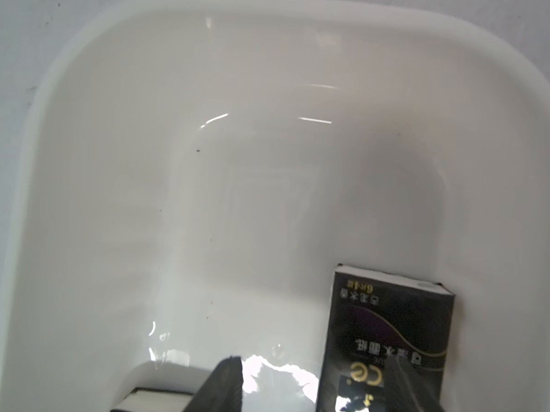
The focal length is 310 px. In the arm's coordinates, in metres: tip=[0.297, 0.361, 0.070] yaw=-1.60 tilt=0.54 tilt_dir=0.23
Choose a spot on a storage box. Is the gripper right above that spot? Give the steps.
Storage box: at (266, 7)
Going straight down, the gripper lands at: (327, 341)
Error right in the image ≈ -0.012 m
Error up in the image ≈ 0.100 m
Image right, in the arm's axes = (cos(yaw), sin(yaw)) = (cos(-1.60), sin(-1.60)) = (-0.029, -1.000)
Image up, in the arm's axes = (-sin(yaw), cos(yaw)) = (1.000, -0.029)
Move = error right × image right + error up × image up = -0.012 × (-0.029, -1.000) + 0.100 × (1.000, -0.029) = (0.100, 0.009) m
Target = tip + move = (0.297, 0.361) + (0.100, 0.009) = (0.397, 0.370) m
Distance to move = √(0.100² + 0.009²) = 0.100 m
Lined up (within 0.02 m)? 0.100 ≥ 0.02, so no
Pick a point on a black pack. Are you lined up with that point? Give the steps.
Black pack: at (389, 334)
Going straight down, the gripper lands at: (327, 341)
Error right in the image ≈ 0.025 m
Error up in the image ≈ 0.005 m
Image right, in the arm's axes = (cos(yaw), sin(yaw)) = (cos(-1.60), sin(-1.60)) = (-0.029, -1.000)
Image up, in the arm's axes = (-sin(yaw), cos(yaw)) = (1.000, -0.029)
Move = error right × image right + error up × image up = 0.025 × (-0.029, -1.000) + 0.005 × (1.000, -0.029) = (0.004, -0.025) m
Target = tip + move = (0.297, 0.361) + (0.004, -0.025) = (0.301, 0.336) m
Distance to move = √(0.004² + (-0.025)²) = 0.025 m
Lined up (within 0.02 m)? 0.025 ≥ 0.02, so no
